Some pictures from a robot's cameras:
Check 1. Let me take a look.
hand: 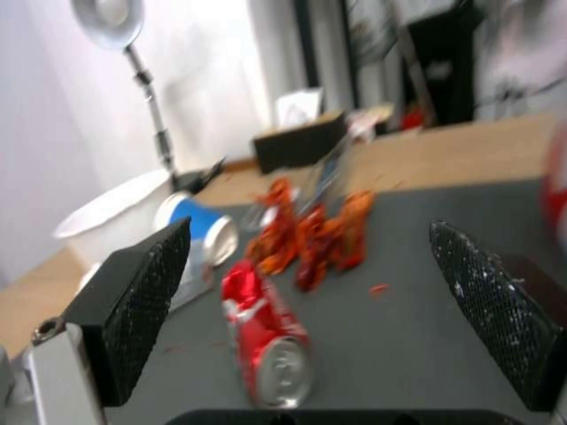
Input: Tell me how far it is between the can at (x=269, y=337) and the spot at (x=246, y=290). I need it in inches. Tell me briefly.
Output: I'd say 3.2 in.
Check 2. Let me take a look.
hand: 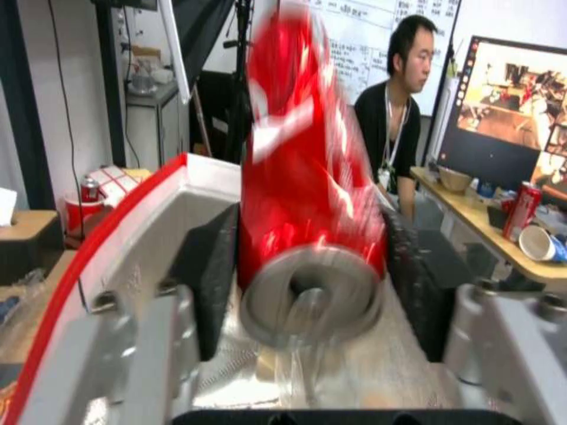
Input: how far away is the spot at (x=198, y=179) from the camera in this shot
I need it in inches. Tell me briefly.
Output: Approximately 11.8 in.
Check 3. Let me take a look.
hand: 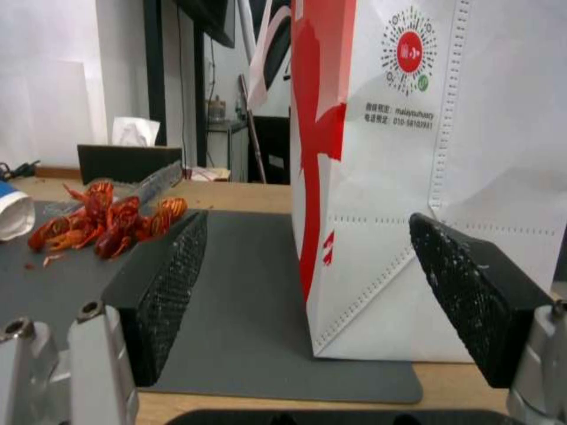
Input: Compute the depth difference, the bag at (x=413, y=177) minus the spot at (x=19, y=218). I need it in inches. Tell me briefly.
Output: Roughly -8.6 in.
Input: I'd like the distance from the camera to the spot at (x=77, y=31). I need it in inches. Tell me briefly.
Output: Roughly 30.3 in from the viewpoint.
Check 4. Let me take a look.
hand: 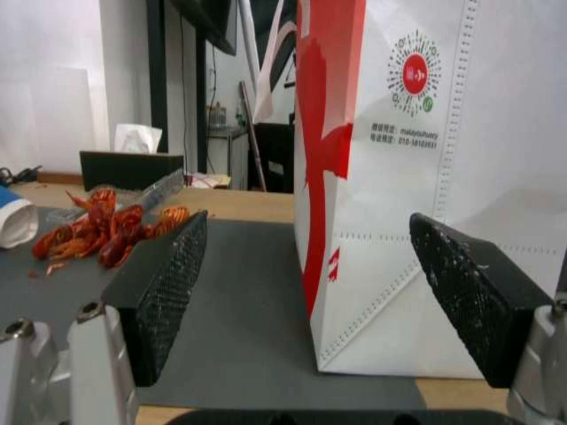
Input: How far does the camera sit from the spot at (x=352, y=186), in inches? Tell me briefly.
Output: Roughly 8.9 in from the viewpoint.
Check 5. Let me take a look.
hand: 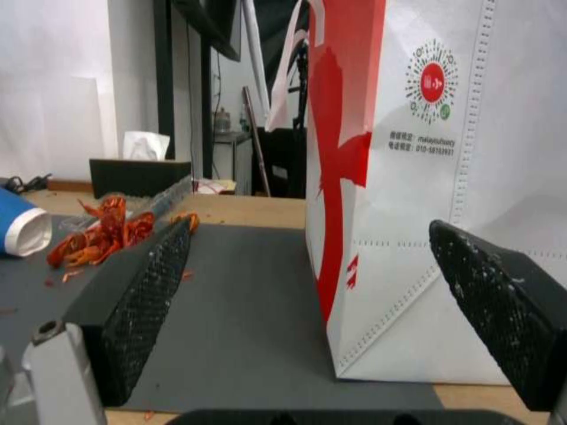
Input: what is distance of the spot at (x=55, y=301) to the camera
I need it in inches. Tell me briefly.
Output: 13.6 in.
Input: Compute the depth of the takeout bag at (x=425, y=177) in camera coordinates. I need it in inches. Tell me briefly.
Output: About 9.0 in.
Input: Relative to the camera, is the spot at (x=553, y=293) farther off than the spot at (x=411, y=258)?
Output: no
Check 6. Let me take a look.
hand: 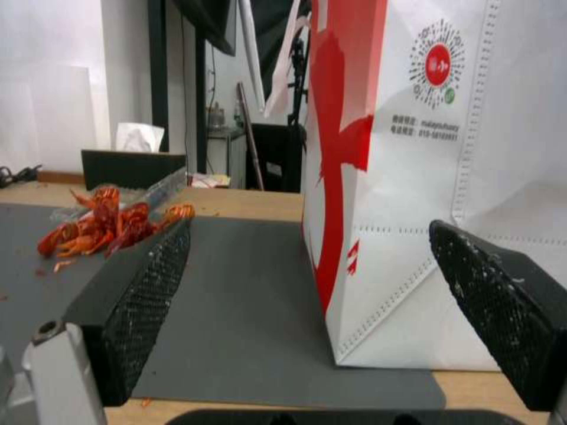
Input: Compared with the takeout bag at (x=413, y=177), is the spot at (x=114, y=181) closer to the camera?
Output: no
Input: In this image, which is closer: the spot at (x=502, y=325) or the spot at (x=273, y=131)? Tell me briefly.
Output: The nearer one is the spot at (x=502, y=325).
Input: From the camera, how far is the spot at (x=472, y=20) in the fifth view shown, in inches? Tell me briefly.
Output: I'd say 8.3 in.
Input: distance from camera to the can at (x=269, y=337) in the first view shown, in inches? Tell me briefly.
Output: About 9.9 in from the camera.
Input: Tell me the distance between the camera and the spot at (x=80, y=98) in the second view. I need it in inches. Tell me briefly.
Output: About 39.6 in.
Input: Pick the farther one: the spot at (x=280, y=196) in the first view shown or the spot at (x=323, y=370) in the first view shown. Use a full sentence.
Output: The spot at (x=280, y=196) in the first view shown sits farther back.
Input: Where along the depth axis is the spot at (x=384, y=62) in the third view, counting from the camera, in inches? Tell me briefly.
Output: 8.2 in or so.
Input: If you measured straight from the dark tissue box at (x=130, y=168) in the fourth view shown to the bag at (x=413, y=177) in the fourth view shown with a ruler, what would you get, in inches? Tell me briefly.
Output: I'd say 28.2 in.
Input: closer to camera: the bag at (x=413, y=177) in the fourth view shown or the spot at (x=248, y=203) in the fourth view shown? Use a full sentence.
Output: The bag at (x=413, y=177) in the fourth view shown is nearer.
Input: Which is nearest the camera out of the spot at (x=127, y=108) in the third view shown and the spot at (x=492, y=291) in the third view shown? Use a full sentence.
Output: The spot at (x=492, y=291) in the third view shown is nearer the lens.
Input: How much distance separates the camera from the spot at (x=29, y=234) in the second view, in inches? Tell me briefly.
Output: 21.9 in, roughly.
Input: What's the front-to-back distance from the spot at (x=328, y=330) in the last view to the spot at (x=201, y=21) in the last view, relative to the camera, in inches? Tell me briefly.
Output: Around 30.7 in deeper.
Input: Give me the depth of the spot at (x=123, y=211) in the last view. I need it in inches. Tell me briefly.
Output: About 18.1 in from the camera.
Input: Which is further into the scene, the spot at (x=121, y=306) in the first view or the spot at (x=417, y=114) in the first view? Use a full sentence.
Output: The farther one is the spot at (x=417, y=114) in the first view.
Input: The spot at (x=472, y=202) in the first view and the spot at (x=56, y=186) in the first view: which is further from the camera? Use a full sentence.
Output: That would be the spot at (x=56, y=186) in the first view.
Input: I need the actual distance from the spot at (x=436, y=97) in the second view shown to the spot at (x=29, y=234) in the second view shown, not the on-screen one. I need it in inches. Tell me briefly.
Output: That's roughly 111.9 in.
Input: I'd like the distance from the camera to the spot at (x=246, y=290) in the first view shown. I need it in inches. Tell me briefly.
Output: About 12.8 in.
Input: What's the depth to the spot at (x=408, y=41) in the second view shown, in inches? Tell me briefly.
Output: 53.8 in or so.
